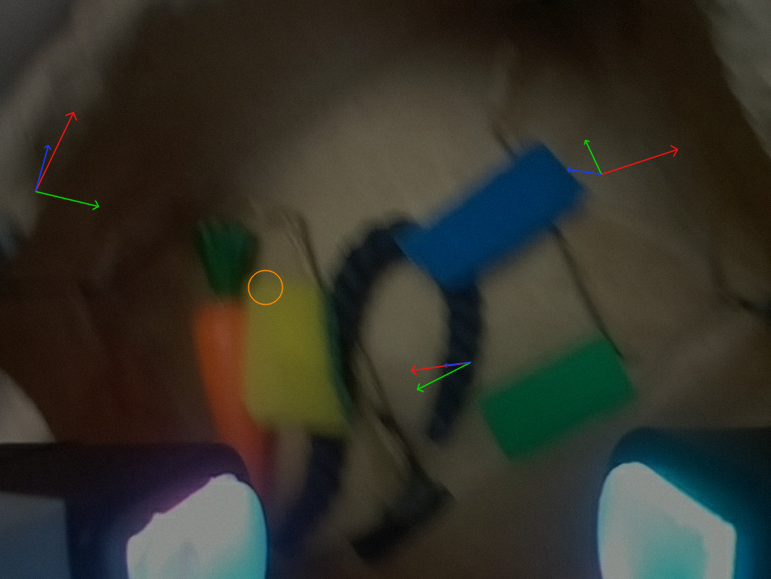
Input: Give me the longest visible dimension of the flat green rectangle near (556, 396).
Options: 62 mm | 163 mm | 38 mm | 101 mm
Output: 62 mm
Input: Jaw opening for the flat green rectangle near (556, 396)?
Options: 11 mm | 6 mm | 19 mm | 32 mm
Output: 32 mm
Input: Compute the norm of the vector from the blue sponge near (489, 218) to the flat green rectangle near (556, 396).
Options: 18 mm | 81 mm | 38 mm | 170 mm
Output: 81 mm
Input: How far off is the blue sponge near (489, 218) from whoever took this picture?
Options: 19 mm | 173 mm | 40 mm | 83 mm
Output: 173 mm
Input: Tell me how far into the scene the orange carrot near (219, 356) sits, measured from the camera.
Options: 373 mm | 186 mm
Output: 186 mm
